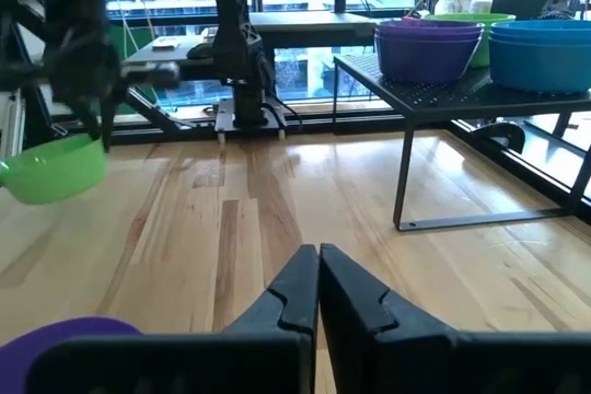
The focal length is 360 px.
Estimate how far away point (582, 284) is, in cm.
31.4
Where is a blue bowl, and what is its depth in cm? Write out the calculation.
Pixel: (532, 67)
Edges: (557, 93), (558, 45)
Size in pixels = √((558 − 557)² + (93 − 45)²) = 48 px
Real size ≈ 4.7 cm
Depth = focal length × real size / size in pixels = 360 × 4.7 / 48 = 35.2 cm
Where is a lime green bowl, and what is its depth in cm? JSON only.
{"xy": [57, 169], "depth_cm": 37.9}
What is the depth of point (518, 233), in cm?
38.0
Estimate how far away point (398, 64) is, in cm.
40.4
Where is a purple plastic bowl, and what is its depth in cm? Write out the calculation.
Pixel: (417, 61)
Edges: (378, 59), (468, 61)
Size in pixels = √((468 − 378)² + (61 − 59)²) = 90 px
Real size ≈ 10.0 cm
Depth = focal length × real size / size in pixels = 360 × 10.0 / 90 = 40.0 cm
